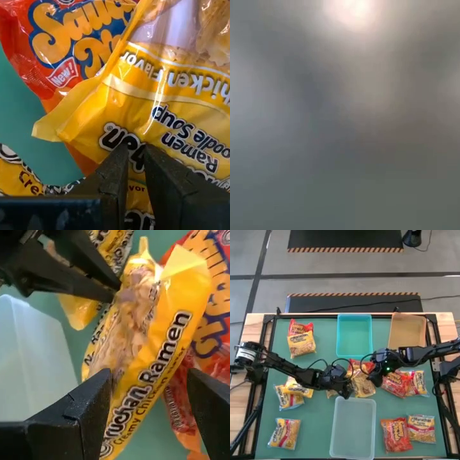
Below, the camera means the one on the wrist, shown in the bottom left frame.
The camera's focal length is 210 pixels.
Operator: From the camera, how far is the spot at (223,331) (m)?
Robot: I'd estimate 0.107 meters.
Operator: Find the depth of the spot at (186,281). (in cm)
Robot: Somewhere near 9.0 centimeters.
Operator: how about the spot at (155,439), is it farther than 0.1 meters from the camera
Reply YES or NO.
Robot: YES
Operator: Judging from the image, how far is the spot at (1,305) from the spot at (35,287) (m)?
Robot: Somewhere around 0.083 meters.
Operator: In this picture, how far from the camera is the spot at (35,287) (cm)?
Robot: Depth: 17.6 centimeters.
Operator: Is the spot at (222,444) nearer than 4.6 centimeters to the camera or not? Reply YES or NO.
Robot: NO
